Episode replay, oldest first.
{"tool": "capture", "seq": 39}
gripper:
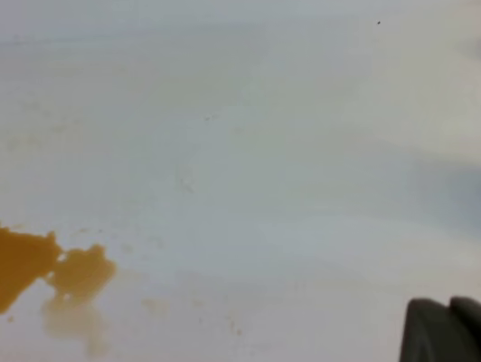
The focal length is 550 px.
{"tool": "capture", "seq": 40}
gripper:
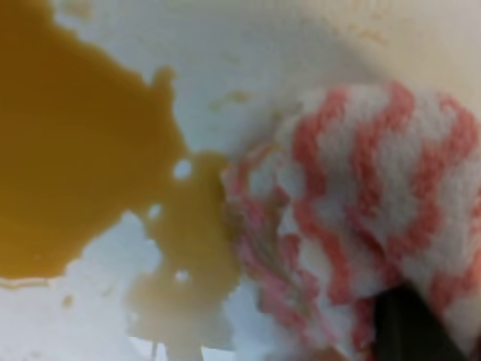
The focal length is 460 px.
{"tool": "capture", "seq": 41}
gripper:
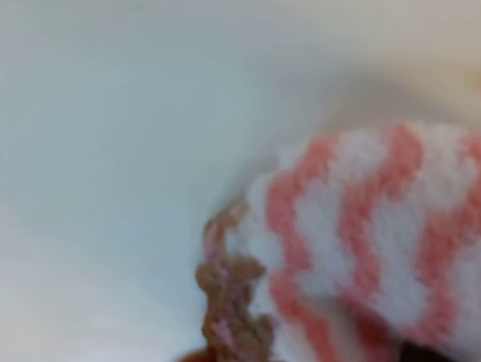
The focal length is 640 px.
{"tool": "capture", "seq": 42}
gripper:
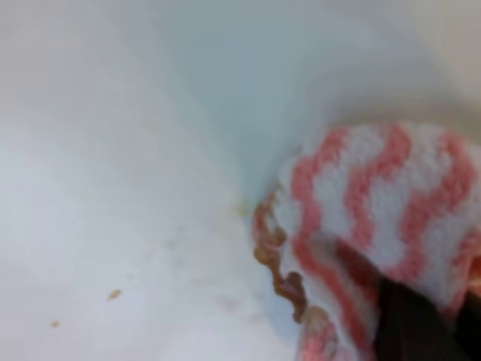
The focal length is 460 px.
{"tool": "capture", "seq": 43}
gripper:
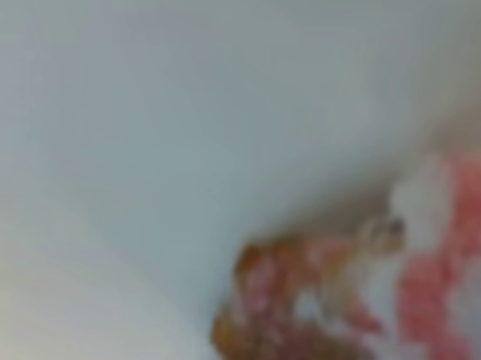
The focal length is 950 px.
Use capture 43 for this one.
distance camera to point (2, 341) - 122 mm.
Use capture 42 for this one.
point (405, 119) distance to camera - 119 mm.
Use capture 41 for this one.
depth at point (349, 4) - 129 mm.
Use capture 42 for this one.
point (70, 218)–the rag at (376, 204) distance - 86 mm.
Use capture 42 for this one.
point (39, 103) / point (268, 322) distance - 88 mm.
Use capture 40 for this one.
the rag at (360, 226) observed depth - 115 mm.
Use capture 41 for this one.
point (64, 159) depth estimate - 139 mm.
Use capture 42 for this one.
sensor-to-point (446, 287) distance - 110 mm.
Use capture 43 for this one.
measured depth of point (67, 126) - 112 mm.
